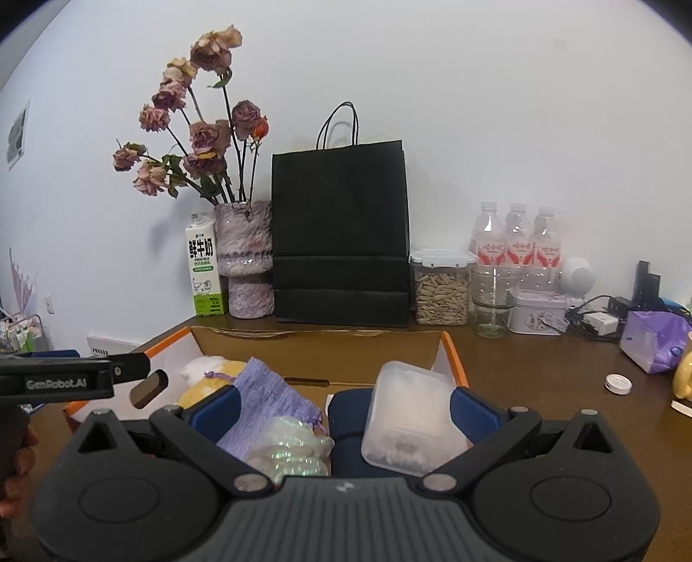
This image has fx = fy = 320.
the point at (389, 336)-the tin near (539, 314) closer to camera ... the point at (389, 336)
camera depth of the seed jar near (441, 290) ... 21.1 inches
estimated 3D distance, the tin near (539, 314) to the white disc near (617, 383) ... 8.1 inches
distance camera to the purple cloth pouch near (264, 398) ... 11.4 inches
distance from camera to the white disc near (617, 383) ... 11.6 inches
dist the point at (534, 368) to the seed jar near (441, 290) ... 8.4 inches
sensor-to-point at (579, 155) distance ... 18.9 inches
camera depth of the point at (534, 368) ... 15.0 inches
